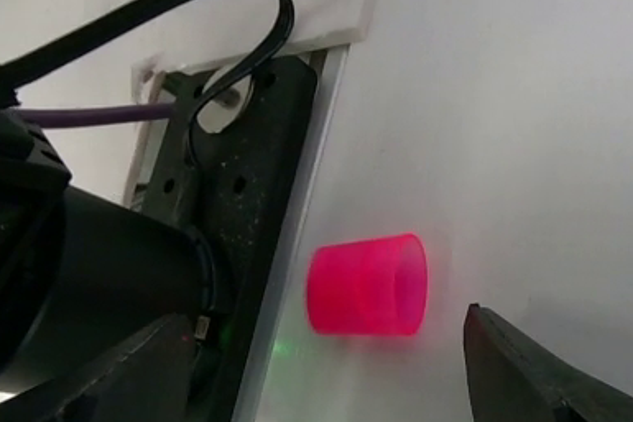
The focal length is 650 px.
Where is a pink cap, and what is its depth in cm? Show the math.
Position in the image: (367, 284)
Endpoints: (308, 284), (426, 284)
Apparent size = 426 - 308 = 118 px
True size ≈ 3.2 cm
Distance from the camera = focal length × true size / apparent size = 650 × 3.2 / 118 = 17.6 cm
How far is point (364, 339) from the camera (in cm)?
18.1
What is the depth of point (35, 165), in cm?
14.5
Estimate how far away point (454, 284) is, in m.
0.169
